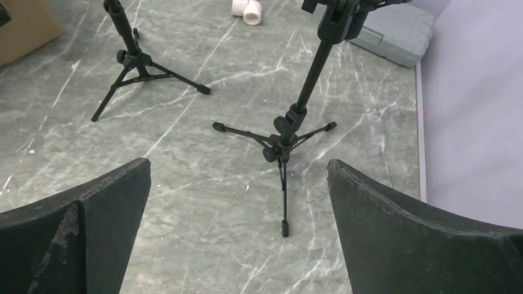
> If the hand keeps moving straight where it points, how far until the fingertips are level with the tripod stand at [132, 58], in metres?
Still 0.28 m.
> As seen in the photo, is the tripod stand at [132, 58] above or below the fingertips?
The tripod stand at [132, 58] appears above the fingertips in the photo.
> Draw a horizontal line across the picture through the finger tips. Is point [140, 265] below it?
Yes.
